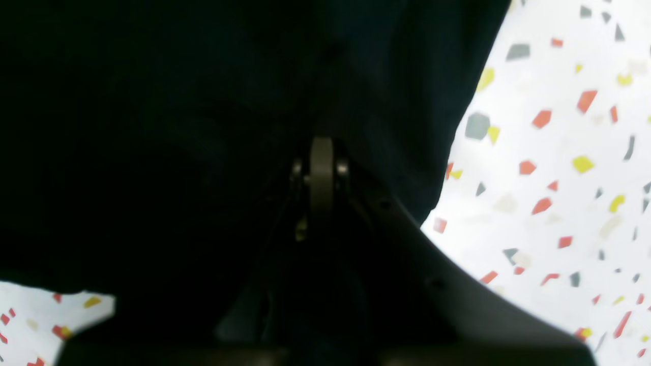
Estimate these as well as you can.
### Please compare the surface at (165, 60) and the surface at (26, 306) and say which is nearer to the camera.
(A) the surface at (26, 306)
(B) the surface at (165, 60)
(B) the surface at (165, 60)

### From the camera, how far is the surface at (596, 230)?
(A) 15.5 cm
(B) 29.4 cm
(A) 15.5 cm

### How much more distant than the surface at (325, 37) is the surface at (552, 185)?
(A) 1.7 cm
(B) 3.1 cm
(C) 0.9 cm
(B) 3.1 cm

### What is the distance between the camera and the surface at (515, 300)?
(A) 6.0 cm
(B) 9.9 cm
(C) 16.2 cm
(C) 16.2 cm

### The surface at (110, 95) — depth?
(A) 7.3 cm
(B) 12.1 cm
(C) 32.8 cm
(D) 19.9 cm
(B) 12.1 cm

